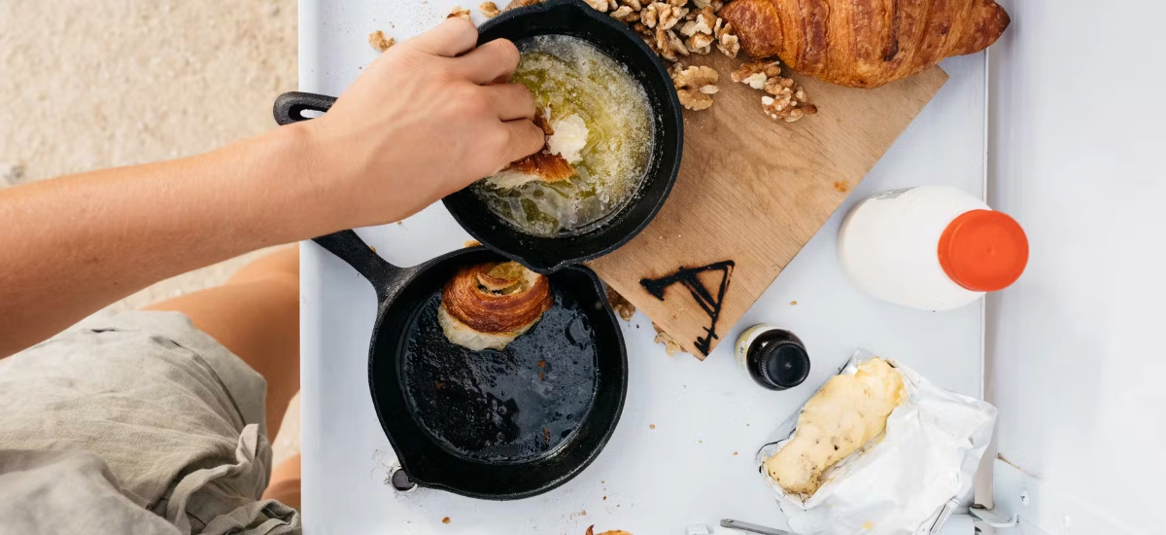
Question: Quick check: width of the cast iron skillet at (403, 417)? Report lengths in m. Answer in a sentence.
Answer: To fit around the cast iron skillet at (403, 417), the fingers should spread 0.171 metres.

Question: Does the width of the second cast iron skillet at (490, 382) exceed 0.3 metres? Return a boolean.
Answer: False

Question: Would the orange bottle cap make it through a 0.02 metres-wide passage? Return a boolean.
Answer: False

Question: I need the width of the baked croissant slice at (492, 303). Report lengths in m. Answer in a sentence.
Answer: For the baked croissant slice at (492, 303), the width is 0.075 metres.

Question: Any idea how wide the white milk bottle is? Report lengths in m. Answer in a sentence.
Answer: The real-world width of the white milk bottle is close to 0.075 metres.

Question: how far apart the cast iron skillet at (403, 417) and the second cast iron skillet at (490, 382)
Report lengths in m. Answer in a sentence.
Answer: In the real scene, the cast iron skillet at (403, 417) and the second cast iron skillet at (490, 382) are separated by 0.060 metres, point to point.

